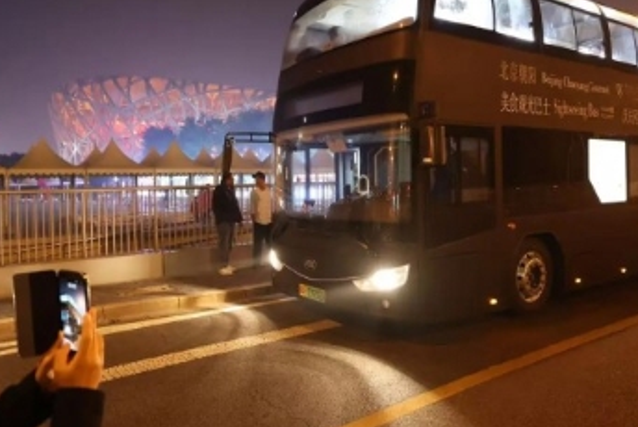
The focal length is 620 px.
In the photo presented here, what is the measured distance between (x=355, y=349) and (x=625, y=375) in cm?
243

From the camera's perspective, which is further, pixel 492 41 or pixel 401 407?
pixel 492 41

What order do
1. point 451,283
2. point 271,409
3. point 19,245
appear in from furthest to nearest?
point 19,245, point 451,283, point 271,409

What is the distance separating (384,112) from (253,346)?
9.37 ft

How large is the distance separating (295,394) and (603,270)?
572cm

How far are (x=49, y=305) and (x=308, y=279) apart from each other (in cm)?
566

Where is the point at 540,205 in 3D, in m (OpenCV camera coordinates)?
(2.73, -0.12, 7.93)

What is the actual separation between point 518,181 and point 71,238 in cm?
703

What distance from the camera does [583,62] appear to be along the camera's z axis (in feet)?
28.0

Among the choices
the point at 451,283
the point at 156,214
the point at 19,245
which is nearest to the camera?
the point at 451,283

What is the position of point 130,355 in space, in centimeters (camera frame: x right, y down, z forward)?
(-194, 146, 629)

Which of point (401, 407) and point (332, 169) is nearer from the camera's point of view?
point (401, 407)

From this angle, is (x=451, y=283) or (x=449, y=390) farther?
(x=451, y=283)

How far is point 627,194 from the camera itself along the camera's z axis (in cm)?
945

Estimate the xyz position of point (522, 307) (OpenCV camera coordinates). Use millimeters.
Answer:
(2452, 1130, 7824)

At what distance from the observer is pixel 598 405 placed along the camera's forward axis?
16.4ft

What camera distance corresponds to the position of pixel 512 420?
184 inches

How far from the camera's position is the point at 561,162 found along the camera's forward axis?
8.21 meters

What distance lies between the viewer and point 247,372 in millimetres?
5732

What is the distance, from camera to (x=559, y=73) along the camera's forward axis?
26.7 feet

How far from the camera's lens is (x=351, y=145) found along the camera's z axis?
7206mm

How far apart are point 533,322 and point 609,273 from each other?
2.12m

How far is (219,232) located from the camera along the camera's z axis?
441 inches
